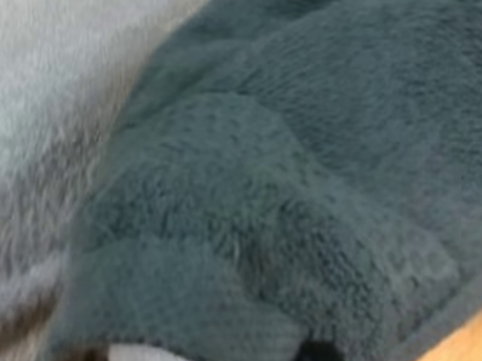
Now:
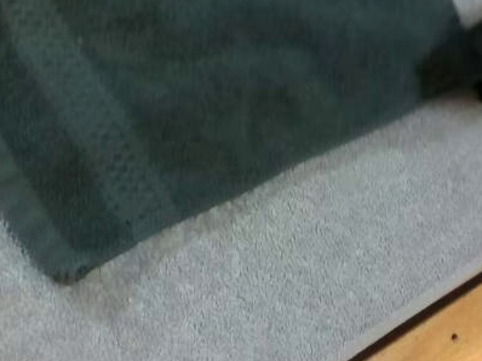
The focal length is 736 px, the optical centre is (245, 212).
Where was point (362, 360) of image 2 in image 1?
out of view
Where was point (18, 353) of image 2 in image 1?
out of view
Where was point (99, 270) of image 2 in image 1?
out of view
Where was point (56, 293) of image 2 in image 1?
out of view
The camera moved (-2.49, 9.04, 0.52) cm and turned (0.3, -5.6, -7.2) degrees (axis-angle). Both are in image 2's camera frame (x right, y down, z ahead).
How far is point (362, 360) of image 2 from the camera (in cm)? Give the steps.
Match in image 1: out of view, so can't triangulate
Estimated depth ≈ 37.4 cm
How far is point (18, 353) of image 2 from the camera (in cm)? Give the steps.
Match in image 1: out of view, so can't triangulate
Estimated depth ≈ 32.3 cm
